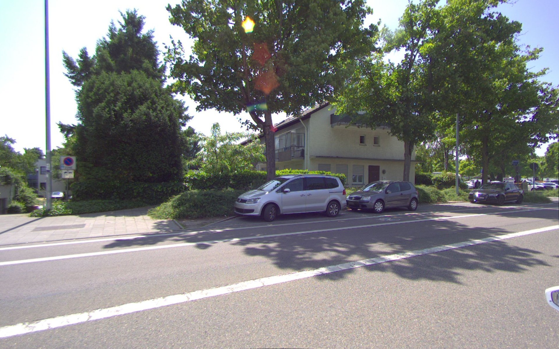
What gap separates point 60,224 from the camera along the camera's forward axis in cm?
885

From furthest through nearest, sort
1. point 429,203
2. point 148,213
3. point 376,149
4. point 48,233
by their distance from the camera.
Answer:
point 376,149
point 429,203
point 148,213
point 48,233

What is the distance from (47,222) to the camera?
9.20m

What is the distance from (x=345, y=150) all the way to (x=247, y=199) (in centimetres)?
1758

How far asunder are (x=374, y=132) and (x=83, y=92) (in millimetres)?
22923

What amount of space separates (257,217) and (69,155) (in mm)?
9235

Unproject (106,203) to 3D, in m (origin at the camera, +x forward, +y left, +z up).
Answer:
(12.18, 7.42, -1.09)

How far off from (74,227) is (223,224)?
4.29 m

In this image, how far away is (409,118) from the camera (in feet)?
62.0

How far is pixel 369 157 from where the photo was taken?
2575 cm

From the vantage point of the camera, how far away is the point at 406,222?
9575 mm

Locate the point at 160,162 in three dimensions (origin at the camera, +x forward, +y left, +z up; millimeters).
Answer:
(14319, 6065, 680)

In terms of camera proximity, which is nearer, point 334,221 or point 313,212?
point 334,221

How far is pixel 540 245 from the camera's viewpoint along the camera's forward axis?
6.32 meters

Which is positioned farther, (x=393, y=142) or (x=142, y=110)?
(x=393, y=142)

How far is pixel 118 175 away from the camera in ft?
54.3

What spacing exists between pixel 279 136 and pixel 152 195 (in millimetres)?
18552

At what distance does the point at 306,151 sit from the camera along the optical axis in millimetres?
25120

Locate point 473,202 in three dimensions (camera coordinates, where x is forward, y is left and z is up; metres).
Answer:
(18.36, -12.31, -1.61)

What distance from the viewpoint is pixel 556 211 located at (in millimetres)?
13198

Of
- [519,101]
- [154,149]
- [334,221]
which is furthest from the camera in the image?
[519,101]

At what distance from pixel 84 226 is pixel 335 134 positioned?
68.6ft

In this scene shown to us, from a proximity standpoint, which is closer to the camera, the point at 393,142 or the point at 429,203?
the point at 429,203
